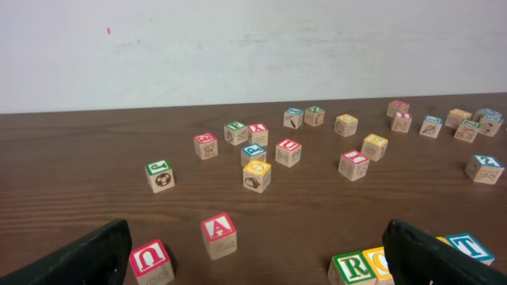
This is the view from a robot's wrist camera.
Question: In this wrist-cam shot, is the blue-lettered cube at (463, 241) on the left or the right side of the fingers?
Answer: right

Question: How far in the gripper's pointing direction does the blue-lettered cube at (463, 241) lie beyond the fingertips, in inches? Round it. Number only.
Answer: 4

